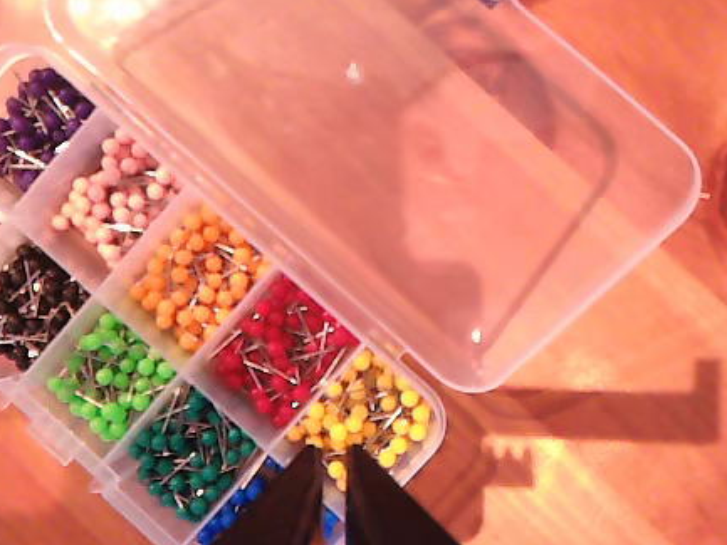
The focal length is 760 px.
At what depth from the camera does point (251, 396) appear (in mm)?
170

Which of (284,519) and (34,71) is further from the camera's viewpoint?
(34,71)

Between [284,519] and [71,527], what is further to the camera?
[71,527]

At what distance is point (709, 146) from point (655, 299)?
35 mm

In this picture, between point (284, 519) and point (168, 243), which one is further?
point (168, 243)

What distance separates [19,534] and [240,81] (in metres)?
0.12

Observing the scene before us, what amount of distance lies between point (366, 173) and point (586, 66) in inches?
2.10

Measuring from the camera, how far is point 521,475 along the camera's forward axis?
0.17 meters

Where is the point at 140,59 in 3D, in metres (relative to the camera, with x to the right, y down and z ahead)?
(-0.052, -0.050, 0.178)

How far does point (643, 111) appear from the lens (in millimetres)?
173

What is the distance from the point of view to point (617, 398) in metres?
0.17

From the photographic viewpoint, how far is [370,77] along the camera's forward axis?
0.576 feet

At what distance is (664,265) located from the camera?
0.17 m

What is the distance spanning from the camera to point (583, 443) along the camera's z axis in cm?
17.4

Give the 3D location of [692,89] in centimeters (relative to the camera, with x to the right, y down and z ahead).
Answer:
(7.2, -4.0, 17.3)

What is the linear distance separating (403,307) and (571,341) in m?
0.04

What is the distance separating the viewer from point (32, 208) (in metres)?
0.17
